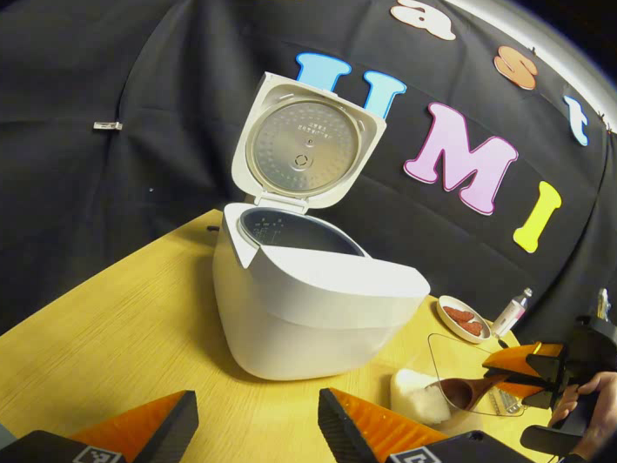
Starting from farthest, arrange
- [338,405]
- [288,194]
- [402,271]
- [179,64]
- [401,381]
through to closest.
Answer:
[179,64]
[288,194]
[401,381]
[402,271]
[338,405]

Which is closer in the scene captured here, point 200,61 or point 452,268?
point 200,61

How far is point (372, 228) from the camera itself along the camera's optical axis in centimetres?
87.1

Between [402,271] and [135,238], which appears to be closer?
[402,271]

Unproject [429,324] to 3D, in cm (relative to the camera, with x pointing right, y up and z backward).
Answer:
(32.3, -25.2, -63.4)

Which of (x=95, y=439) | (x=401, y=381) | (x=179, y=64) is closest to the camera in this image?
(x=95, y=439)

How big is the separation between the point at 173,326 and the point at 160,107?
0.786 metres

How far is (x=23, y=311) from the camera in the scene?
0.480m

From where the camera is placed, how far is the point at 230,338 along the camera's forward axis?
0.303m

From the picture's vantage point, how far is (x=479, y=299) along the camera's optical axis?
35.28 inches

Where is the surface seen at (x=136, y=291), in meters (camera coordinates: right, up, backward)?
(-0.272, -0.102, -0.371)

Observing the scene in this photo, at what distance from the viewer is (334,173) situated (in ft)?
1.727

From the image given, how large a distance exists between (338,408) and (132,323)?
32.5 cm

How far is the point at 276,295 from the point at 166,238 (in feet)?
1.510

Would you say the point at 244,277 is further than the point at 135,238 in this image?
No

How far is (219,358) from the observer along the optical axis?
1.026ft

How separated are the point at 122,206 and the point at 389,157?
876mm

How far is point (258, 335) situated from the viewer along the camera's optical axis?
0.260 metres

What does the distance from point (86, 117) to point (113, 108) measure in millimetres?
109

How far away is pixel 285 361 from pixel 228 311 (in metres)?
0.101

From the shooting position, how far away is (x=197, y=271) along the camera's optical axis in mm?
498

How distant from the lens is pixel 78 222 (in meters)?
0.669

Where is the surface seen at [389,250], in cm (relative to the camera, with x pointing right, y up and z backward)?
(26.7, -6.2, -88.6)
